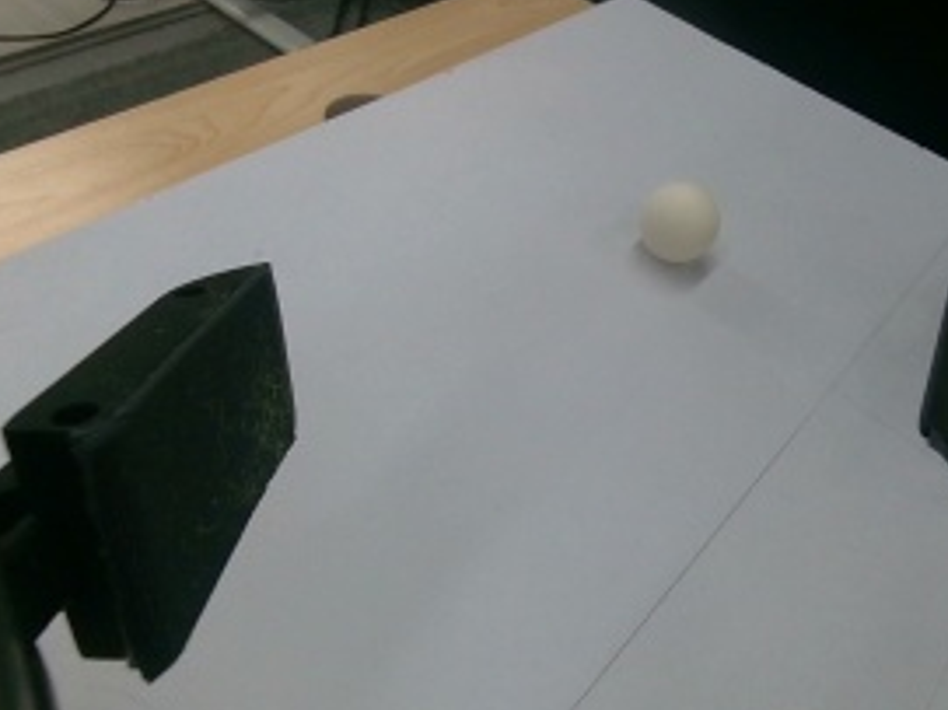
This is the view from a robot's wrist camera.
From the image, the width of the white ball is estimated at 4 cm.
Along the camera's viewing axis, the white ball is 36 cm out.
